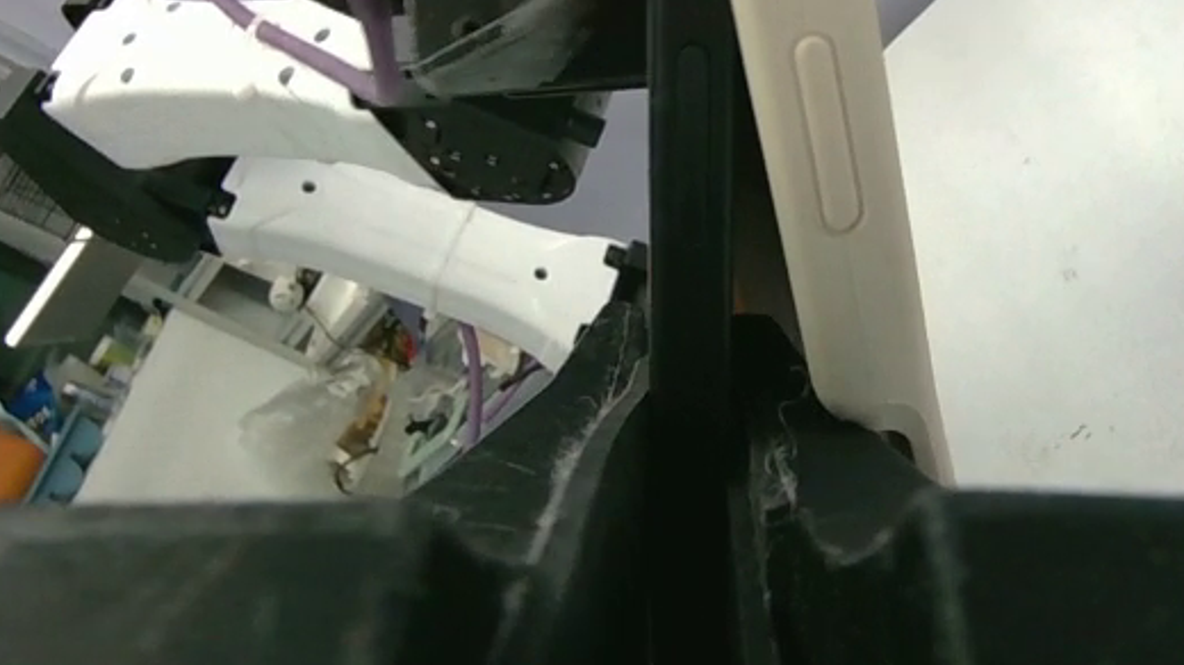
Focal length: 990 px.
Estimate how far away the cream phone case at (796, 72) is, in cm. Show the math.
Real span ≈ 1.3 cm
Edge pixels: (748, 79), (883, 60)
Span in the image = √((883 - 748)² + (79 - 60)²) = 136 px
Distance = focal length × real span / span in the image = 990 × 1.3 / 136 = 9.5 cm
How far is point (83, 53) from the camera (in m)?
0.40
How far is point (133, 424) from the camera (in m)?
2.67
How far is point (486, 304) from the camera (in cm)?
49.2
